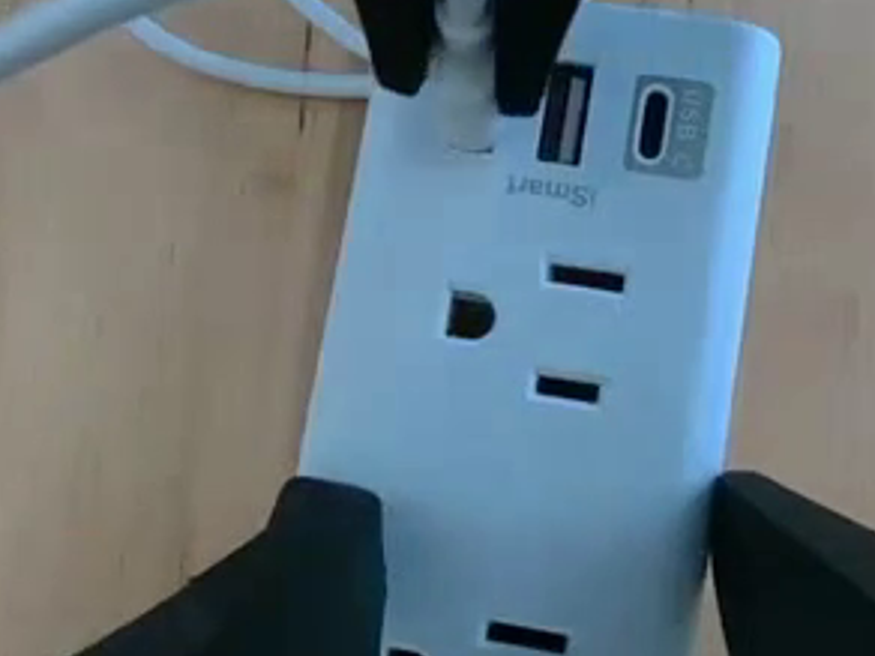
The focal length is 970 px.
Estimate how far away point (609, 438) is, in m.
0.098
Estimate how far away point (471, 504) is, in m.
0.099
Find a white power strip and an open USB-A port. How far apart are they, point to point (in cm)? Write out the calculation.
White power strip: at (534, 414), depth ≈ 9.9 cm
Open USB-A port: at (564, 112), depth ≈ 10.2 cm
Difference across the image ≈ 3.2 cm
Depth difference = 10.2 − 9.9 = 0.3 cm
Total distance = √(difference across the image² + depth difference²) = √(3.2² + 0.3²) = 3.2 cm
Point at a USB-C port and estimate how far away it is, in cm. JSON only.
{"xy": [669, 124], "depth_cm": 10.1}
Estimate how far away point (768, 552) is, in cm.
8.7
